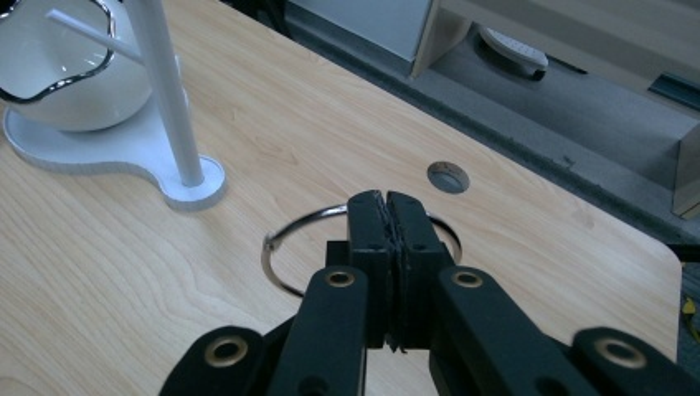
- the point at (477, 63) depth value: 1.81 metres.
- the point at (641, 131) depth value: 1.65 metres.
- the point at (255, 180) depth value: 0.37 metres.
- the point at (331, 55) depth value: 1.67 metres.
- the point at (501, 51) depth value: 1.77 metres.
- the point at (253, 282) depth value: 0.30 metres.
